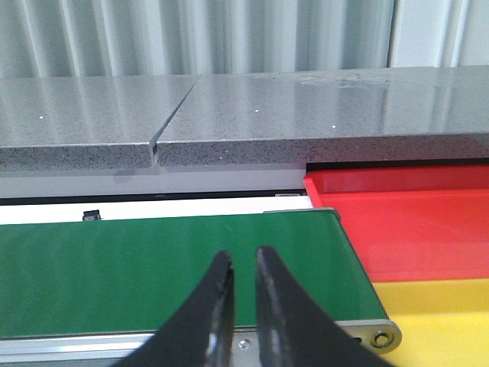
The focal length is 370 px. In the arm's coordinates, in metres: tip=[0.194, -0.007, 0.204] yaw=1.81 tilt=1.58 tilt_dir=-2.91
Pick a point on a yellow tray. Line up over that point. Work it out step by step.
Yellow tray: at (439, 316)
Where the gripper would land: (249, 277)
Error right in the image ≈ 0.151 m
Error up in the image ≈ 0.167 m (measured in the arm's xy plane; from this camera angle, the point appears below the landing spot)
Image right, in the arm's axes = (cos(yaw), sin(yaw)) = (cos(1.81), sin(1.81)) = (-0.237, 0.972)
Image up, in the arm's axes = (-sin(yaw), cos(yaw)) = (-0.972, -0.237)
Move = error right · image right + error up · image up = 0.151 · (-0.237, 0.972) + 0.167 · (-0.972, -0.237) = (-0.198, 0.107) m
Target = tip + move = (0.194, -0.007) + (-0.198, 0.107) = (-0.004, 0.100) m
Length of the move = √((-0.198)² + 0.107²) = 0.225 m
Lined up before moving (within 0.02 m)? 0.225 ≥ 0.02, so no
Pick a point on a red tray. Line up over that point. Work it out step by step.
Red tray: at (412, 222)
Where the gripper would land: (249, 277)
Error right in the image ≈ 0.194 m
Error up in the image ≈ 0.324 m
Image right, in the arm's axes = (cos(yaw), sin(yaw)) = (cos(1.81), sin(1.81)) = (-0.237, 0.972)
Image up, in the arm's axes = (-sin(yaw), cos(yaw)) = (-0.972, -0.237)
Move = error right · image right + error up · image up = 0.194 · (-0.237, 0.972) + 0.324 · (-0.972, -0.237) = (-0.361, 0.112) m
Target = tip + move = (0.194, -0.007) + (-0.361, 0.112) = (-0.167, 0.105) m
Length of the move = √((-0.361)² + 0.112²) = 0.378 m
Lined up before moving (within 0.02 m)? 0.378 ≥ 0.02, so no
